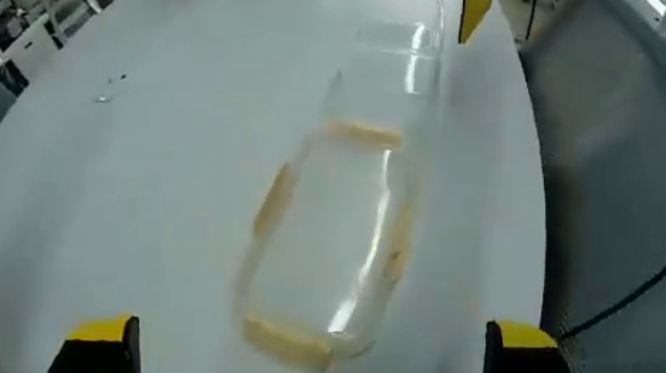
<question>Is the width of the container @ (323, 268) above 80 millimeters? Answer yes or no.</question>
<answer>Yes.</answer>
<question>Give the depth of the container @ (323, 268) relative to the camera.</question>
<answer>Its depth is about 0.212 meters.</answer>
